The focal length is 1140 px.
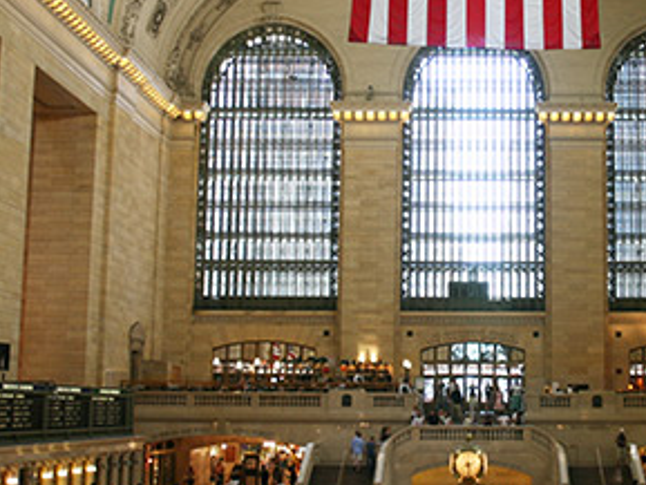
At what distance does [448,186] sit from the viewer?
4278 cm

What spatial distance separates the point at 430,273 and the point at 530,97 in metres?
7.84

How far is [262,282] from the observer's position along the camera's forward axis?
43224 mm

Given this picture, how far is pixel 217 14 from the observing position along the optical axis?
143 ft

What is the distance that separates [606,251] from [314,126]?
12.0m

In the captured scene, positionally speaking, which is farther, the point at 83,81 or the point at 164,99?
the point at 164,99

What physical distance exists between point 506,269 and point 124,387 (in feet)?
51.1

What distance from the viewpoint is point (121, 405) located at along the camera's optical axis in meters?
32.0

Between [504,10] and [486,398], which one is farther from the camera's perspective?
[486,398]

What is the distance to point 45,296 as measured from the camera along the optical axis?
114ft

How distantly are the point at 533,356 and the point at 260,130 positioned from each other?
13.4 m

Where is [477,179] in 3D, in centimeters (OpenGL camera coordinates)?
(582, 237, -4269)

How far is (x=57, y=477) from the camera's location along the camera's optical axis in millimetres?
26433

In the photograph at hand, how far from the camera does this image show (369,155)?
4241 cm

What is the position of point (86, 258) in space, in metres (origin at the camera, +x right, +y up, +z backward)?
(-6.85, -0.46, -34.70)

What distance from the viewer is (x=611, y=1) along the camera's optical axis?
42.0 metres

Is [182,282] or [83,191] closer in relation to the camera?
[83,191]

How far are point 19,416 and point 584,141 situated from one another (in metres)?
24.3

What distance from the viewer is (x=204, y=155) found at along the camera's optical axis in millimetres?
44053

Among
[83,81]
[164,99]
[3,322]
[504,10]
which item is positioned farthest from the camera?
[164,99]

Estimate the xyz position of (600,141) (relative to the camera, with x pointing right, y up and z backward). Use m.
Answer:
(10.27, 3.75, -41.38)

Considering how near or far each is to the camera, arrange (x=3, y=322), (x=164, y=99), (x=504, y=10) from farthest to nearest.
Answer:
(x=164, y=99) > (x=3, y=322) > (x=504, y=10)

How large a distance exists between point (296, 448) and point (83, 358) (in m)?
7.12
